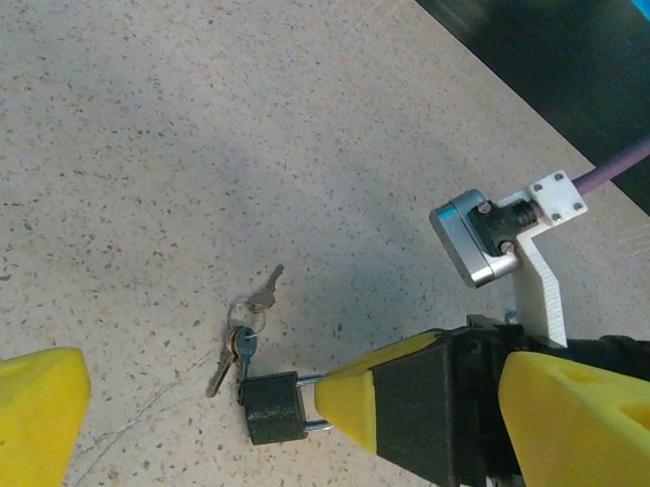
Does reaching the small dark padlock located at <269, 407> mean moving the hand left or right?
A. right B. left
B.
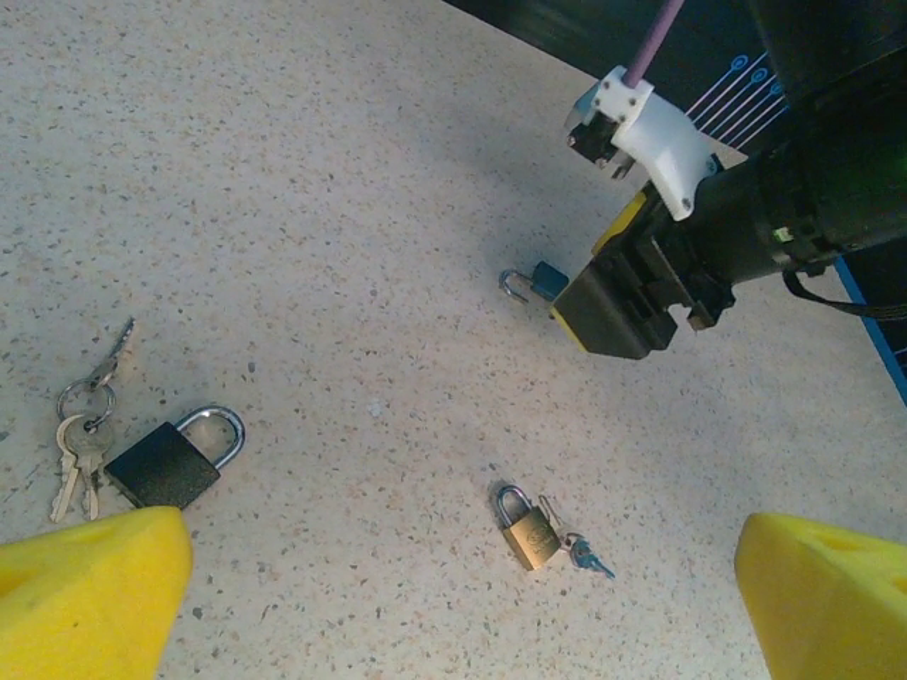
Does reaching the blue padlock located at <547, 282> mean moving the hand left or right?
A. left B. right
B.
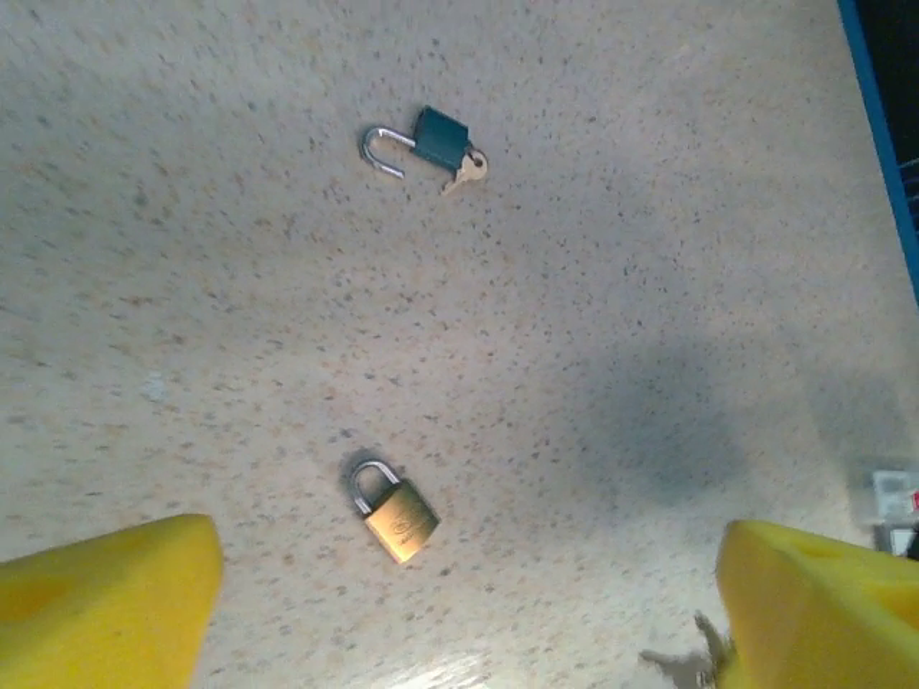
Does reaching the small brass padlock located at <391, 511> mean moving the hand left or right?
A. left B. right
A.
